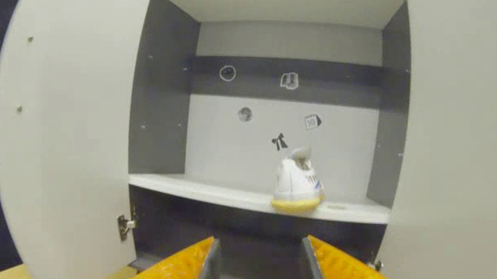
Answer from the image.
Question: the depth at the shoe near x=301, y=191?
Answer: 37.6 centimeters

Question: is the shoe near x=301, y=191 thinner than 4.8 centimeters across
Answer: Nope

